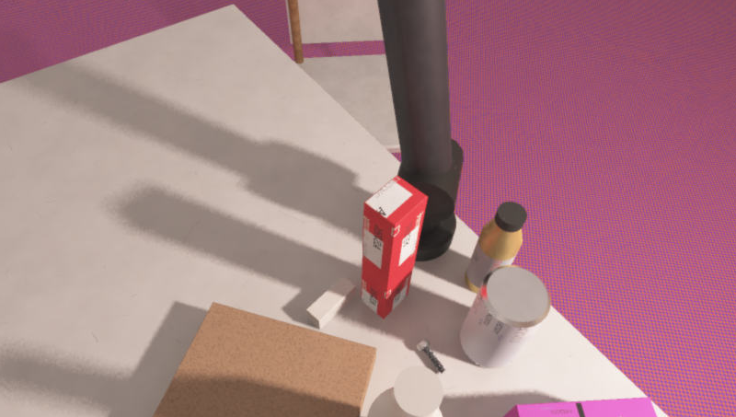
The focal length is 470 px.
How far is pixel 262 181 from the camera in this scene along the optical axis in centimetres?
68.2

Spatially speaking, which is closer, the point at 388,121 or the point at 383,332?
the point at 383,332

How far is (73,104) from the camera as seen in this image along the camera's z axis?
2.521ft

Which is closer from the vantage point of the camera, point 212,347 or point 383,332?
point 212,347

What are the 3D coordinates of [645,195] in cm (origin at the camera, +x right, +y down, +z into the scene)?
(106.8, -4.9, 181.8)

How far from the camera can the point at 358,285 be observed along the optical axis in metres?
0.59

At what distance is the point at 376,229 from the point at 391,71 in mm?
142

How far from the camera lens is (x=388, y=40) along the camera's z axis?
1.293 ft

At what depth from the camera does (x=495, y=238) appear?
49.8cm

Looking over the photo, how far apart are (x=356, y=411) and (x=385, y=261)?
15.0 cm

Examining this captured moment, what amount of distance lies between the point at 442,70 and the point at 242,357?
1.137ft

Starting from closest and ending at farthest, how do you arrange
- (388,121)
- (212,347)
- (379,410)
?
(379,410) → (212,347) → (388,121)

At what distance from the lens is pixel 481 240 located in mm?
517

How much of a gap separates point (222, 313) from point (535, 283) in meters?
0.33

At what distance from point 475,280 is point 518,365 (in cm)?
10.6

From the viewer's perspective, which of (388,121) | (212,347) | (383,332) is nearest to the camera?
(212,347)

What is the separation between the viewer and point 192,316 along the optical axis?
0.56 m

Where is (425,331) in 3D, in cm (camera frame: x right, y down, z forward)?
(6.7, 14.4, 55.2)

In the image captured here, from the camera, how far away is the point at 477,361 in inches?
20.54

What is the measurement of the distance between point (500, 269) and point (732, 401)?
54.44 inches

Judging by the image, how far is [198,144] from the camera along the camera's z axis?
723 millimetres

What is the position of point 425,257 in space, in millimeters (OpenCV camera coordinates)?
(73, 61, 597)
